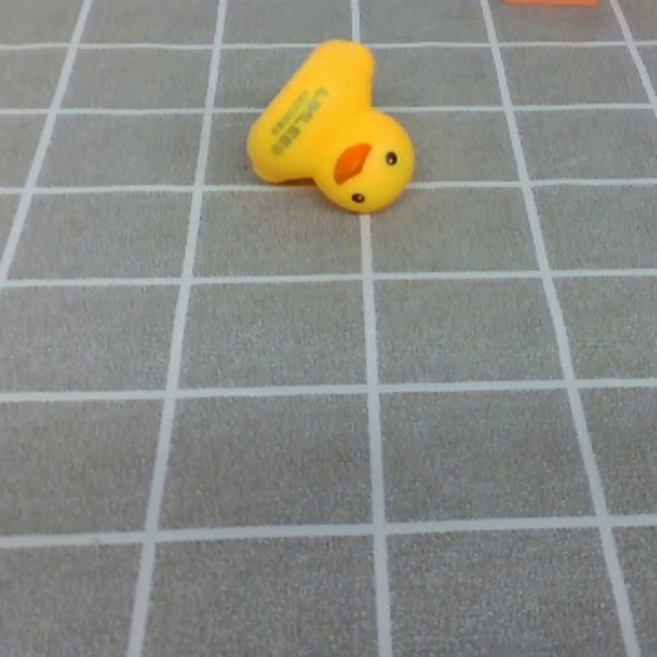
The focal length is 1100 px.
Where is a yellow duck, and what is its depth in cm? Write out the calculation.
Pixel: (320, 131)
Opposite edges: (284, 89), (405, 187)
Span in pixels = √((405 - 284)² + (187 - 89)²) = 156 px
Actual span ≈ 4.4 cm
Depth = focal length × actual span / span in pixels = 1100 × 4.4 / 156 = 31.0 cm
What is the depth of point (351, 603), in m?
0.229
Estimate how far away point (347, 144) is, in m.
0.310
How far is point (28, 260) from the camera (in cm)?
30.5
